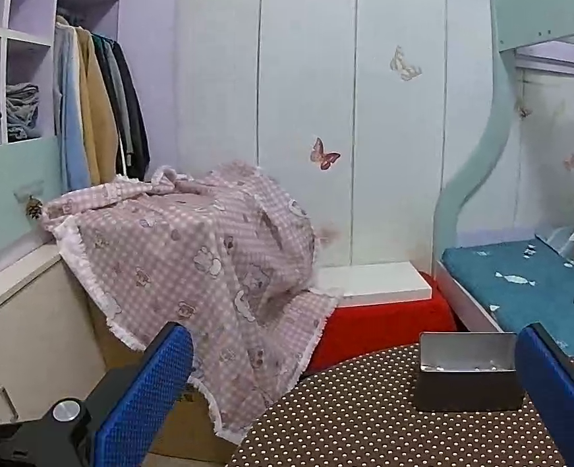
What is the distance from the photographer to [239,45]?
1.525 meters

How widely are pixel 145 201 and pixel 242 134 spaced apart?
643 mm

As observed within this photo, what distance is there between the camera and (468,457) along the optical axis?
373 mm

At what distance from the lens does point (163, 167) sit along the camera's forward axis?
1335mm

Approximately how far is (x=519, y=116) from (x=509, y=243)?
2.008 ft

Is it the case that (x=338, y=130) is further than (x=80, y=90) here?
Yes

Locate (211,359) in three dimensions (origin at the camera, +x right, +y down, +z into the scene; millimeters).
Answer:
(-206, 327, 1016)

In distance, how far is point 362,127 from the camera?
1.620m

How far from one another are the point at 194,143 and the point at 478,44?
1310 mm

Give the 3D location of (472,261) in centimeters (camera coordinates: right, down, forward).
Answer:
(78.1, 12.6, 158.8)

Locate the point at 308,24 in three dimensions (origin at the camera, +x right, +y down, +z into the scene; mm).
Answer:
(65, -852, 1497)

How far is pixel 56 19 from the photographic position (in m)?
1.046

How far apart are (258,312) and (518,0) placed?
5.014 feet

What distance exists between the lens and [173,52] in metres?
1.508

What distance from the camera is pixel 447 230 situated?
1714mm

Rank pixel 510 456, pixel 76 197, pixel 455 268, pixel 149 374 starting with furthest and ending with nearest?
pixel 455 268, pixel 76 197, pixel 510 456, pixel 149 374

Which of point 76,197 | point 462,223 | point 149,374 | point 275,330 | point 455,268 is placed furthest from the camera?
point 462,223

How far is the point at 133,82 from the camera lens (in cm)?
147.5

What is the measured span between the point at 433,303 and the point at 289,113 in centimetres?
95.1

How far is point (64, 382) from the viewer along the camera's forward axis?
0.894 meters

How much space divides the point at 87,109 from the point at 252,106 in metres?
0.707

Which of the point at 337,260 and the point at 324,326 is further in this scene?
the point at 337,260

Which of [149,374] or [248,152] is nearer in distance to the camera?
[149,374]
